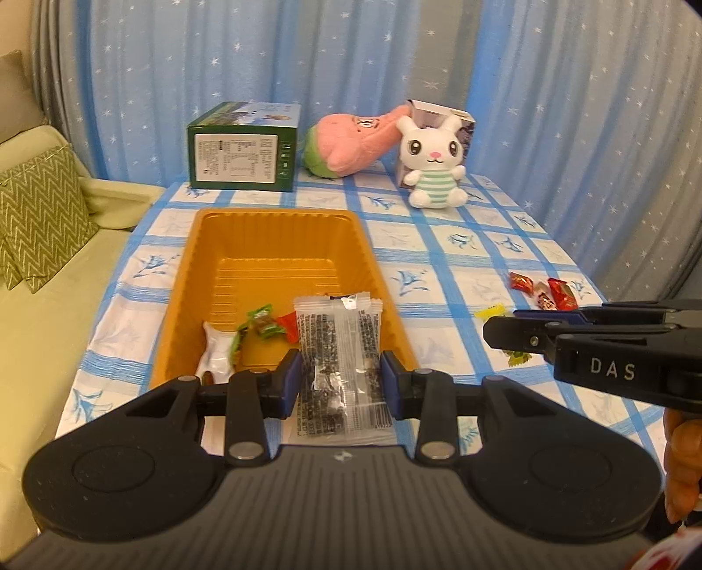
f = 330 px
how far away is the spot at [138, 214] from the camera in this shot
Use cm.

96.1 cm

Camera-to-spot at [244, 110] range (cm)?

61.3 cm

What is the distance between the camera and the spot at [278, 209] (cm)?

42.2 cm

Which is farther from the spot the photo was taken from, the spot at [566, 267] or the spot at [91, 215]?

the spot at [91, 215]

Let me know the depth of the spot at [135, 247]. Use cm.

41.4 cm

Estimate depth: the spot at [285, 264]. Use cm.

43.9 cm

Distance between the spot at [285, 264] and the spot at [91, 215] please
Use cm.

104.7 cm

